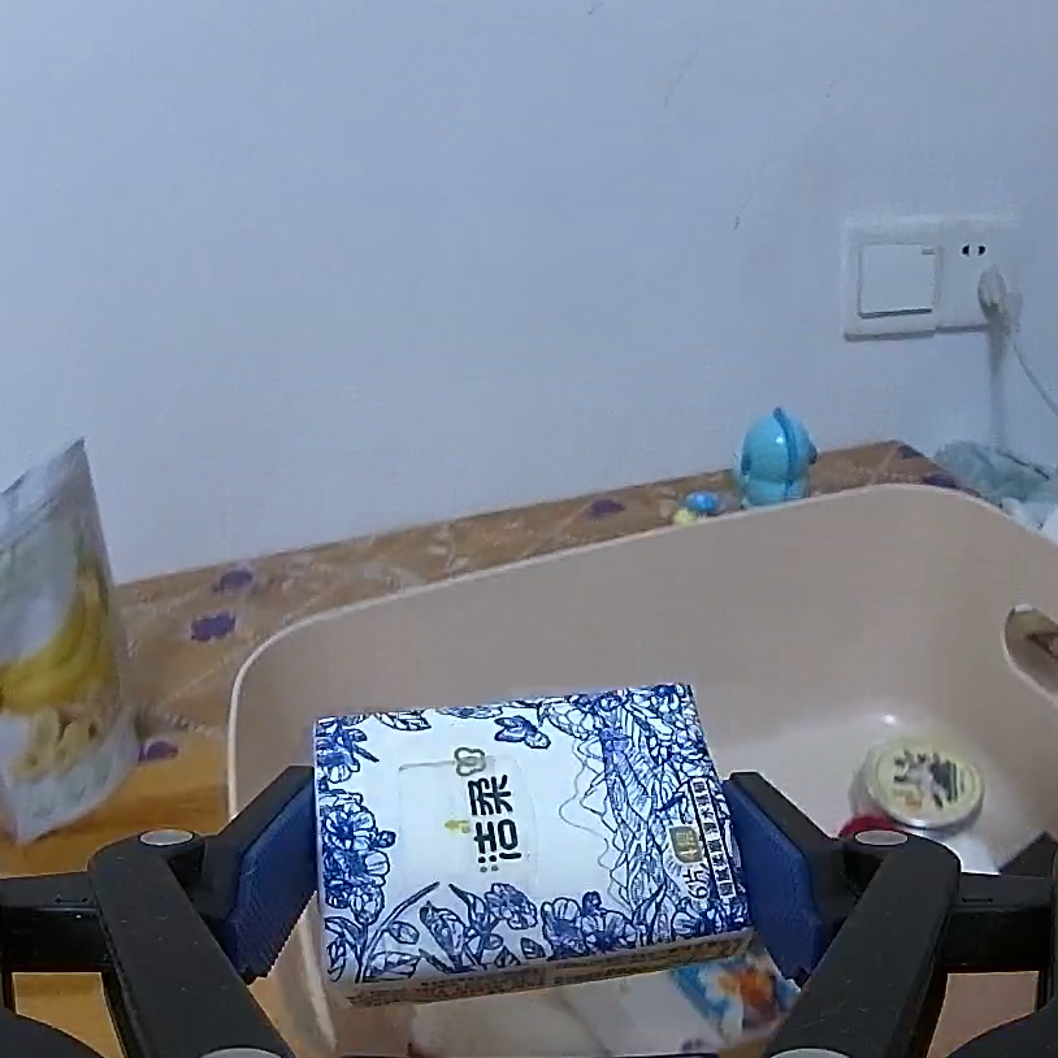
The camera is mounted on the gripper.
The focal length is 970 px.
<question>If the robot exchanged the positions of the blue toy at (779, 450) and the blue-patterned tissue pack, would the blue toy appear on the left or right of the blue-patterned tissue pack?</question>
<answer>left</answer>
<question>In top-left-origin pixel coordinates, is the y of the blue-patterned tissue pack minus the y of the blue toy negative or positive?</question>
<answer>positive</answer>
<question>With only a small cloth at hand, which would be easier to cover completely, the blue-patterned tissue pack or the banana chips bag at (13, 595)?</question>
<answer>the blue-patterned tissue pack</answer>
<question>Were the photo printed and hung upside down on a wall, which of the blue toy or the blue-patterned tissue pack would be seen nearer the ceiling?</question>
<answer>the blue-patterned tissue pack</answer>
<question>If the photo were cut along a vertical line running between the blue-patterned tissue pack and the blue toy, which piece would hold the blue toy, the right or left one?</question>
<answer>right</answer>
<question>For a product photo, which of the banana chips bag at (13, 595) or the blue-patterned tissue pack would fit in the smaller light tent?</question>
<answer>the blue-patterned tissue pack</answer>
